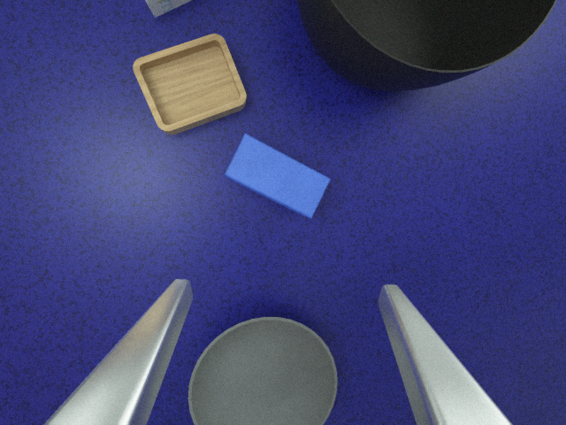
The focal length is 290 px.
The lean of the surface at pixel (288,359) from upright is 90 deg.
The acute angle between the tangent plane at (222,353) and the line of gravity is 56 deg.
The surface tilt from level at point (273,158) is 0 deg.
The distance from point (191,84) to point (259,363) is 30 cm.
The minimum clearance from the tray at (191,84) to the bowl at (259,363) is 19 cm.
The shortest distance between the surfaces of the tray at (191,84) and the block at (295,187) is 3 cm.
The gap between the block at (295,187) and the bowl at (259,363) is 10 cm.
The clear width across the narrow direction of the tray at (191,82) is 6 cm.
